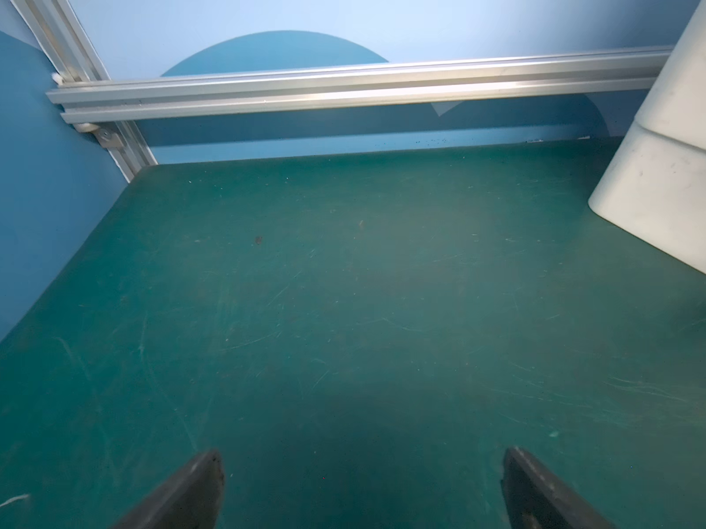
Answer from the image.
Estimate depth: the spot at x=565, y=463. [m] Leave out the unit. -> 0.149
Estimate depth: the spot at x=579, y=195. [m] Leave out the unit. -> 0.294
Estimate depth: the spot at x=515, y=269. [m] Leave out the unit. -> 0.239
